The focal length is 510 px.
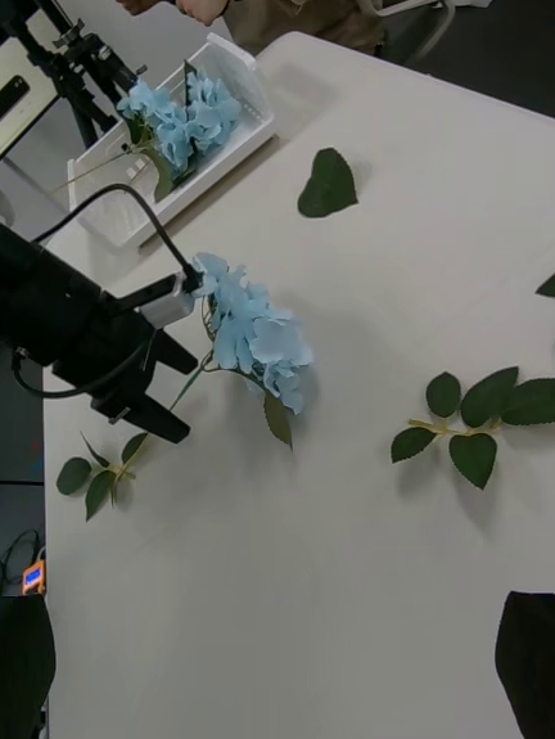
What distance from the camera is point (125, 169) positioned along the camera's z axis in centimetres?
98.2

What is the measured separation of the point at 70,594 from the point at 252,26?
1.239 metres

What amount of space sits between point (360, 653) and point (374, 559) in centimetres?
6.4

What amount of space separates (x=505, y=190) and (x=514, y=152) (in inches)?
2.13

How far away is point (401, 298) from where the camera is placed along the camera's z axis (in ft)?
1.639

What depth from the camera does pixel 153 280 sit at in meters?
0.779

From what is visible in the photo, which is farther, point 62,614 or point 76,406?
point 76,406

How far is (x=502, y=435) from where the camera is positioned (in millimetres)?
380

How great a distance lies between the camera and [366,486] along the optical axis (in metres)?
0.416

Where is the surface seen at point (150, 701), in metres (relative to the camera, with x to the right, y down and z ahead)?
(-0.105, 0.275, 0.416)

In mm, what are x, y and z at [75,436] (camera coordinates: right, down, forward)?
(-272, 89, 671)

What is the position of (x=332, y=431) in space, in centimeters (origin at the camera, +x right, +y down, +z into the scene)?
(4.9, 5.6, 46.1)

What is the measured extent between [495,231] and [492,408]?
0.628 ft

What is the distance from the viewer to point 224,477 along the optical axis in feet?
1.639

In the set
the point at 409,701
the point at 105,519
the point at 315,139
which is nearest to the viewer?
the point at 409,701

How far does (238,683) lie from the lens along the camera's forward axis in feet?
1.268

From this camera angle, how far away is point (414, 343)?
0.464m

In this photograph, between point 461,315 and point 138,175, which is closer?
point 461,315

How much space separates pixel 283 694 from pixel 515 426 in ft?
0.849

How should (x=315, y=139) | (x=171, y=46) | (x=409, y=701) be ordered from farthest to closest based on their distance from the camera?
(x=171, y=46) > (x=315, y=139) > (x=409, y=701)

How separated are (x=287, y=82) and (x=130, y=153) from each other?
0.320 meters

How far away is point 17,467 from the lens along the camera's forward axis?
217.3cm

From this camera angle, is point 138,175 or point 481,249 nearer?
point 481,249
